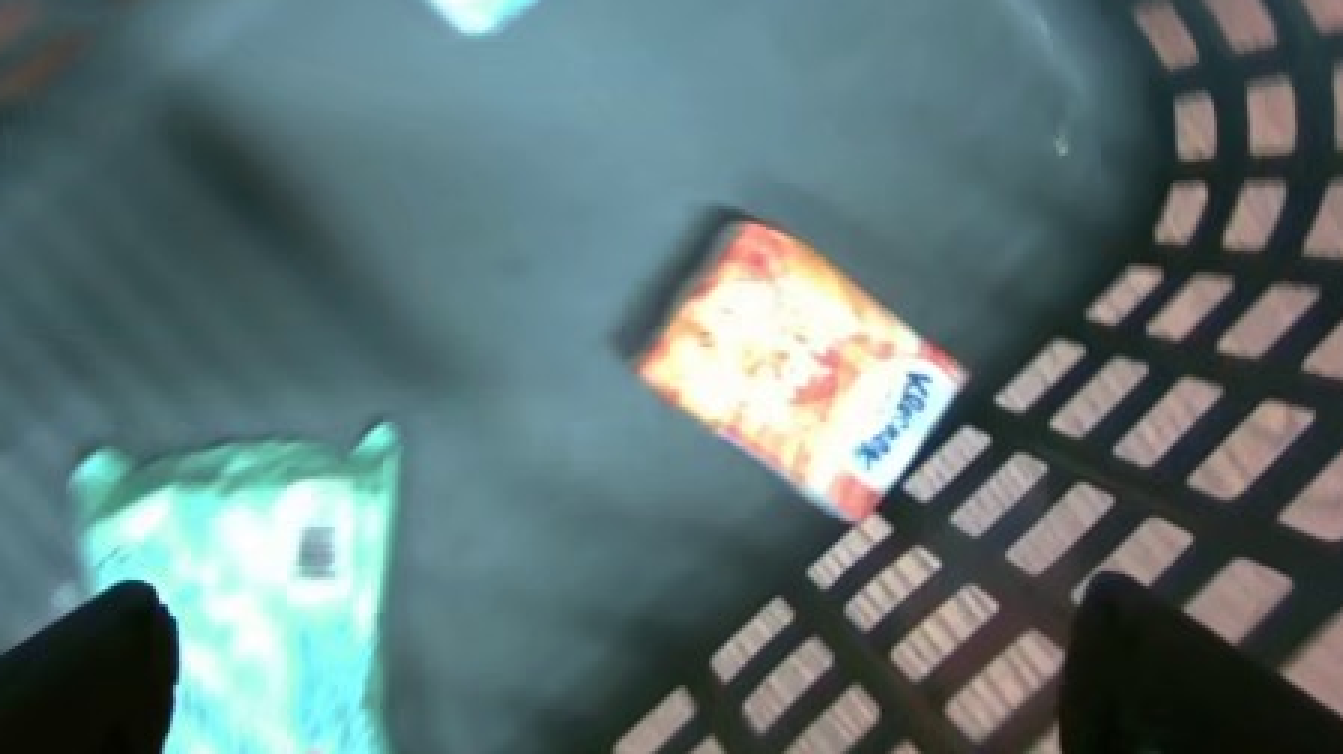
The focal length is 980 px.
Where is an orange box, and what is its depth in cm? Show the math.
Pixel: (785, 354)
Opposite edges: (686, 288), (918, 448)
Apparent size = sqrt((918 - 686)**2 + (448 - 288)**2) = 282 px
Real size ~ 7.6 cm
Depth = focal length * real size / apparent size = 980 * 7.6 / 282 = 26.4 cm
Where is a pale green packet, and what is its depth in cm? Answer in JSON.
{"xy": [237, 525], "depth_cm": 25.3}
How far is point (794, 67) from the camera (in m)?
0.282
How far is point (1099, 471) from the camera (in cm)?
23.0
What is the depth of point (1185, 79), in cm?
27.0
